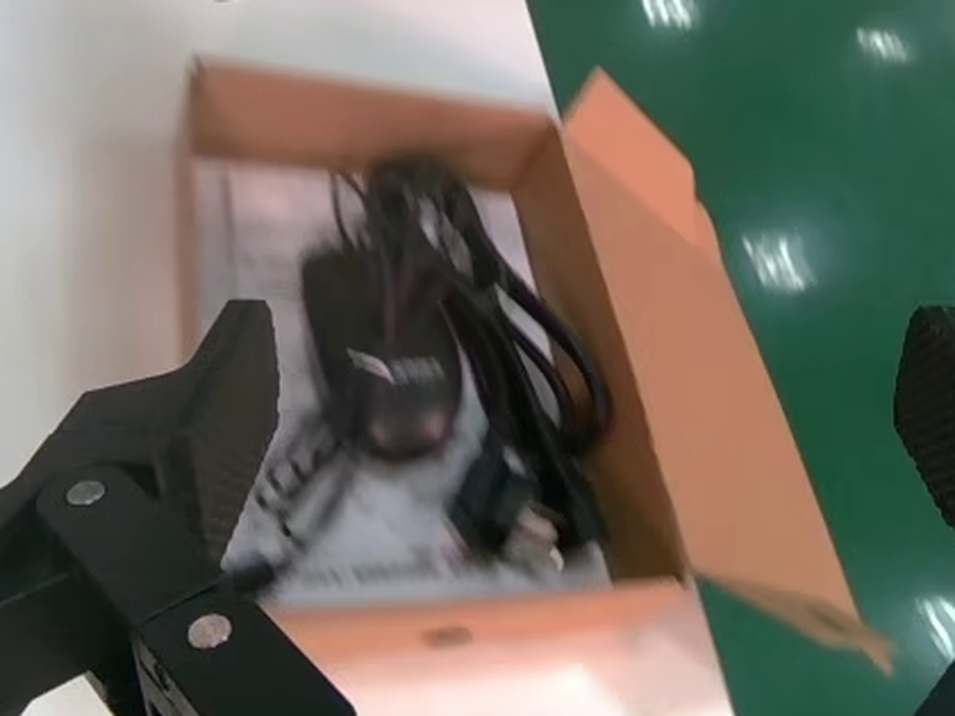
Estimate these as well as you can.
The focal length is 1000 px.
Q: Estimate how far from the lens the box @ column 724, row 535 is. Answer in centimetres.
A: Estimated at 45.1 centimetres.
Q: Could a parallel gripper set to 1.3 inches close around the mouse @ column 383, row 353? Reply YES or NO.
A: NO
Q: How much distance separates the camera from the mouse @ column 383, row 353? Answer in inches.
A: Its depth is about 16.1 inches.
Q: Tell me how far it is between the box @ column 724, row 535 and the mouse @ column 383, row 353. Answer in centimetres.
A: Somewhere around 17.7 centimetres.
